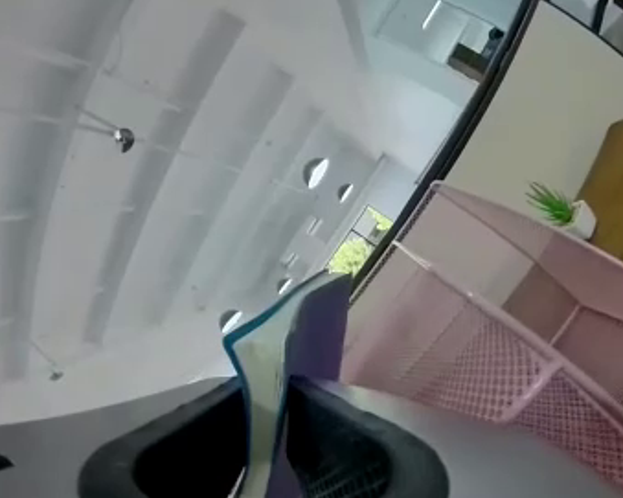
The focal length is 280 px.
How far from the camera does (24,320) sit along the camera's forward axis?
2.195 m

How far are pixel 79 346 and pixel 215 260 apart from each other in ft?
9.180

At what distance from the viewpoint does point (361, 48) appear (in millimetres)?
2469

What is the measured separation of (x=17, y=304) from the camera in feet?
6.699

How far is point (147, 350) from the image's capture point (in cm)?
430.2

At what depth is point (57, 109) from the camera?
155.2 centimetres

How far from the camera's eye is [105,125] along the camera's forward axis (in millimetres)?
1960

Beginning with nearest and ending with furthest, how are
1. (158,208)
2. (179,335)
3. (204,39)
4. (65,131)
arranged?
(65,131)
(204,39)
(158,208)
(179,335)

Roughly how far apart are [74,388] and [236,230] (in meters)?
3.884

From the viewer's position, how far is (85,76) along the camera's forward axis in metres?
1.581

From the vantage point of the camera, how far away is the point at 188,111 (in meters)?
2.905

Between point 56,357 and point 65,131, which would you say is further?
point 56,357

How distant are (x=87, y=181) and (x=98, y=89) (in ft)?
3.174

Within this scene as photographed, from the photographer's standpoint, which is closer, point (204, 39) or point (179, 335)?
point (204, 39)

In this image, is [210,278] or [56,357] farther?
[210,278]

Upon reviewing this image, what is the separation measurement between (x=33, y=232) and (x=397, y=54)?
14.341ft

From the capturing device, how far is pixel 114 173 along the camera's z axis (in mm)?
2528

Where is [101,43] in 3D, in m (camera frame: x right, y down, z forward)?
(-1.622, -1.662, 1.515)

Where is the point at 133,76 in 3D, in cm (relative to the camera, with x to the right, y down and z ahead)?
(-163.1, -163.7, 201.4)

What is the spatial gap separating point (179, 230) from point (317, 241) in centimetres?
332.7

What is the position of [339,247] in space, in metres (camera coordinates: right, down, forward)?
(0.647, -0.042, 6.520)

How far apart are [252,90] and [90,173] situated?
2430mm

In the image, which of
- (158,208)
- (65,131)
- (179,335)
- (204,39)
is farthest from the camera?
(179,335)
